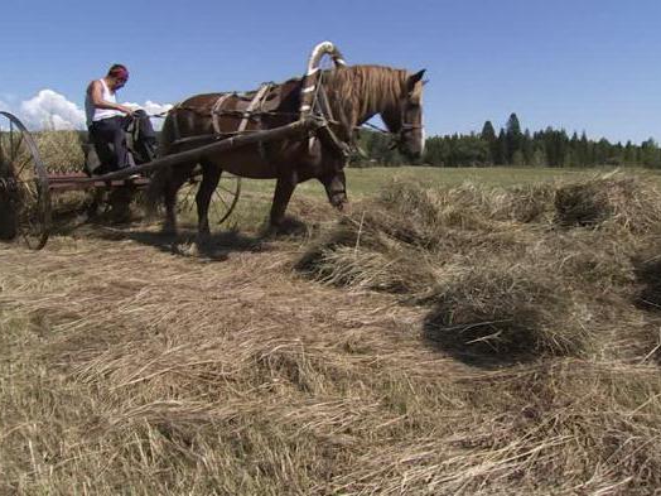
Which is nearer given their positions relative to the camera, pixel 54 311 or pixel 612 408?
pixel 612 408

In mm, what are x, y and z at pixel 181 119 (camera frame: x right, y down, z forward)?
(-1877, -1619, 7127)

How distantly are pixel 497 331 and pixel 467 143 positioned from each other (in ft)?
245

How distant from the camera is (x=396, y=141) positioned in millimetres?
5987

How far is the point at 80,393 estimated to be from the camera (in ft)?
9.46

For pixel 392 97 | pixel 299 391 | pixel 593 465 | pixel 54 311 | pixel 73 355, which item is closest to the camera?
pixel 593 465

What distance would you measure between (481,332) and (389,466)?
1.27 meters

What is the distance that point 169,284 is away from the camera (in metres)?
4.87

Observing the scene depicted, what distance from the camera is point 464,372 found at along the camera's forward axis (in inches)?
114

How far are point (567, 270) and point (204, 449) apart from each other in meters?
2.80

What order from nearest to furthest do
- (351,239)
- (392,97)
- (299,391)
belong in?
(299,391) → (351,239) → (392,97)

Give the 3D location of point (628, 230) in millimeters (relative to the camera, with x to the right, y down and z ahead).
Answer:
(2817, -167, 5204)

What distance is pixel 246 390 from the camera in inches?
112

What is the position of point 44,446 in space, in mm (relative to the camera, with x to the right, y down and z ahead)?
(-1234, 856, 2469)

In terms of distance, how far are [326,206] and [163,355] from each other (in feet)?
18.5

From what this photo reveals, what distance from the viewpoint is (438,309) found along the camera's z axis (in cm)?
374

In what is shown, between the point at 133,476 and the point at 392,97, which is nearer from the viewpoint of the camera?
the point at 133,476

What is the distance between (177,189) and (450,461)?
6.08 metres

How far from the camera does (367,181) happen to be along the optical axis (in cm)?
1986

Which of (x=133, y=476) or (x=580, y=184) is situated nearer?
(x=133, y=476)

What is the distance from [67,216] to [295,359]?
627 centimetres

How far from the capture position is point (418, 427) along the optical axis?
244 centimetres

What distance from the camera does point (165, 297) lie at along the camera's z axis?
14.6 feet
